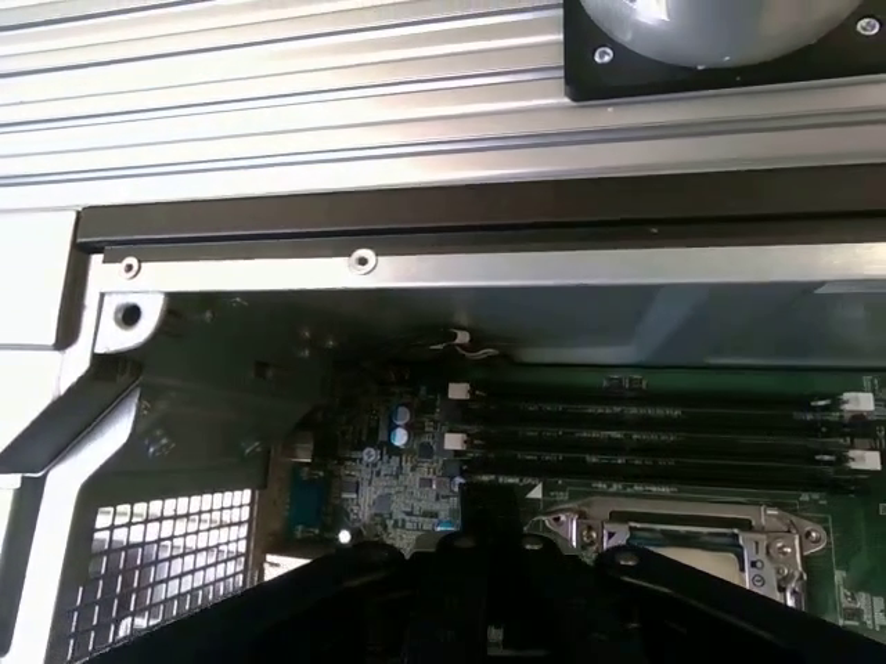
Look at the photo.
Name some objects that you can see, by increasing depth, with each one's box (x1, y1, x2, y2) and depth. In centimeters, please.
- metal CPU socket: [530, 497, 826, 609]; 19.9 cm
- green computer motherboard: [288, 362, 886, 640]; 24.2 cm

